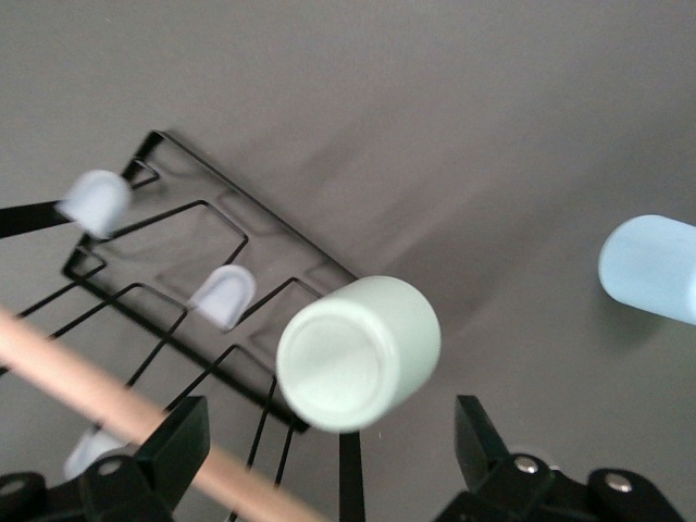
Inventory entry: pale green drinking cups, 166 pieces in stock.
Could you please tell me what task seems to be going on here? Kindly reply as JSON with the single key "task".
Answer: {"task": "placing cups on a wire rack or taking them off it"}
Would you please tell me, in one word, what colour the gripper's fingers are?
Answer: Black
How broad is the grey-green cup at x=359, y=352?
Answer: ~5.4 centimetres
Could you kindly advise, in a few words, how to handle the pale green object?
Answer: Grip its sides gently.
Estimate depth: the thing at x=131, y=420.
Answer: ~15.6 centimetres
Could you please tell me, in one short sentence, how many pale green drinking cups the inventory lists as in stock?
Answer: The inventory lists 166 pieces in stock.
